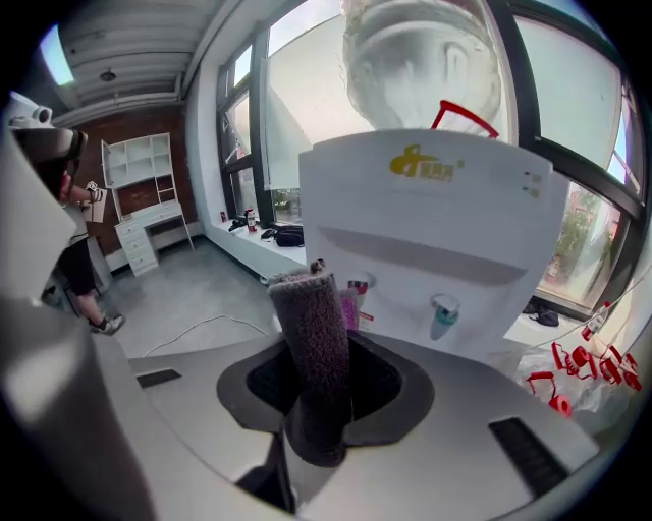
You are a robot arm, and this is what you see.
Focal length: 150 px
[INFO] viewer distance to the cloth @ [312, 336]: 7 cm
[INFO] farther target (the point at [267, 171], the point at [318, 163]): the point at [267, 171]
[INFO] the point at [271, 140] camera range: 108 cm
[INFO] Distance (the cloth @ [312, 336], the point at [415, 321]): 21 cm
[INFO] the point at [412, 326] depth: 22 cm
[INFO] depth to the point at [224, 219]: 185 cm
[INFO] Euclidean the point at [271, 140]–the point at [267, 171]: 27 cm
